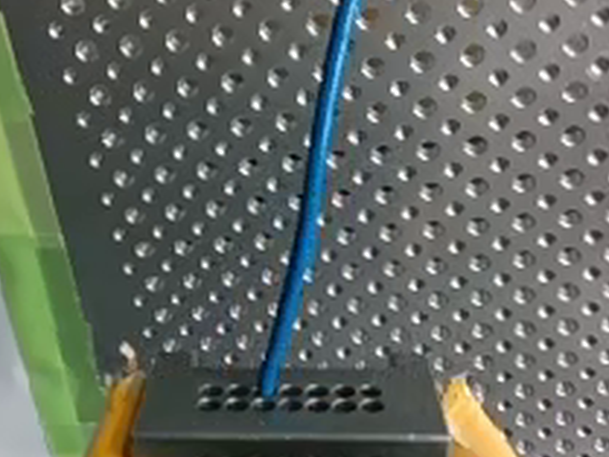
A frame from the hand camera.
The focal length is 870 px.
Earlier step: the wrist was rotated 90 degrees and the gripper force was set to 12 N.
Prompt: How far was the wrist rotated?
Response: The wrist was rotated 90 degrees.

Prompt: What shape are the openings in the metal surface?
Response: They are round.

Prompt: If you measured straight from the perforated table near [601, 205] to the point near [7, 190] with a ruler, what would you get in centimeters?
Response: The distance is about 27.4 centimeters.

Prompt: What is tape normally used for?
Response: Tape is normally used for sticking things together or marking surfaces.

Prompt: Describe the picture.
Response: A blue cable-like strand stands in a dark block with two rows of holes, in front of a perforated metal surface with green strips along the left edge.

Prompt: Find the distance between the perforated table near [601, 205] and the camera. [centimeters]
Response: 39.5 centimeters, roughly.

